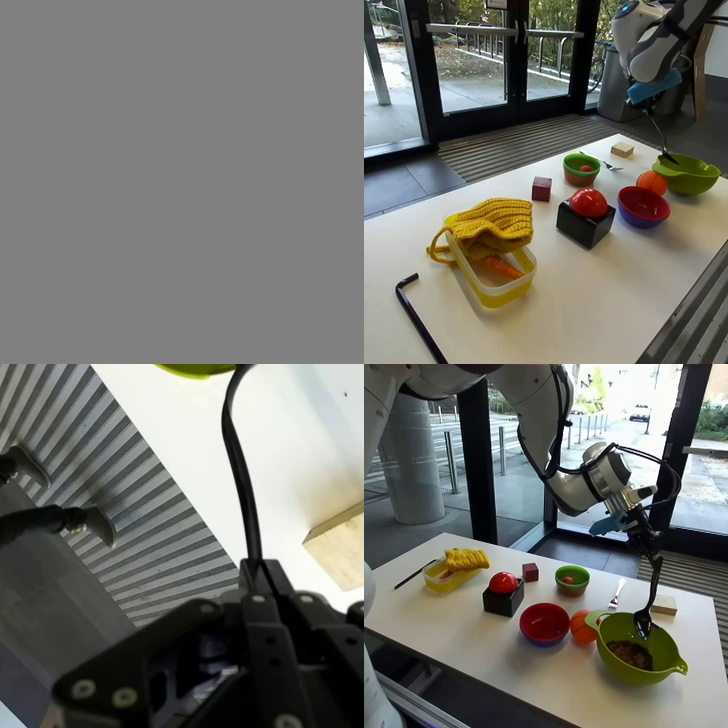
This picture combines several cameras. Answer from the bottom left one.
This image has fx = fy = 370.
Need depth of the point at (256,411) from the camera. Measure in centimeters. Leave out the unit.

33.6

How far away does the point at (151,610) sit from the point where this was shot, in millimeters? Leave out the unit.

2306

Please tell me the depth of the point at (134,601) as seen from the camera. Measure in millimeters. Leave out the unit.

2357

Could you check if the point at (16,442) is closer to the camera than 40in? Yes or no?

No

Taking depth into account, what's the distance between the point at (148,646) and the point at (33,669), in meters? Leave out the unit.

4.925

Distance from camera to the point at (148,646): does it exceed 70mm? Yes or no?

Yes

